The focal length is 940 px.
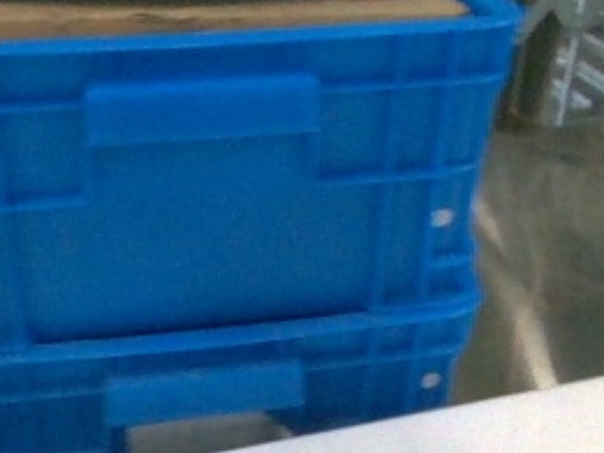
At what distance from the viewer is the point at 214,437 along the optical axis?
0.520m

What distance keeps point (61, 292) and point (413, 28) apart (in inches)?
8.24

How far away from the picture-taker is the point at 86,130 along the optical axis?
0.415 metres

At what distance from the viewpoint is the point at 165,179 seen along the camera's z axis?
1.446 feet

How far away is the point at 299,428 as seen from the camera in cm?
53.3

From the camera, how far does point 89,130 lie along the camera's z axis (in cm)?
40.7

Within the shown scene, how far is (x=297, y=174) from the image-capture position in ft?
1.507

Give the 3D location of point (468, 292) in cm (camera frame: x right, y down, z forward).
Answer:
(9.2, 3.7, 52.5)

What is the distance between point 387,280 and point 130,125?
0.561 feet

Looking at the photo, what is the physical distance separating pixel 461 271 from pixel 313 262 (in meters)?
0.087

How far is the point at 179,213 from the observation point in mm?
452

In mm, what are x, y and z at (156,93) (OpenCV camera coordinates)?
(-64, -58, 407)

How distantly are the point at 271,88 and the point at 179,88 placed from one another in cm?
4.1

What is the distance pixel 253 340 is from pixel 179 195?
91 millimetres

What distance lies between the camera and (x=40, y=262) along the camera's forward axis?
0.443 metres

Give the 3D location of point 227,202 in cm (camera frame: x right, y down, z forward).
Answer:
(-3.6, -1.1, 45.6)

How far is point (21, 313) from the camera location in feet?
1.484

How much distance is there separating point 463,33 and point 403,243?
0.115 m
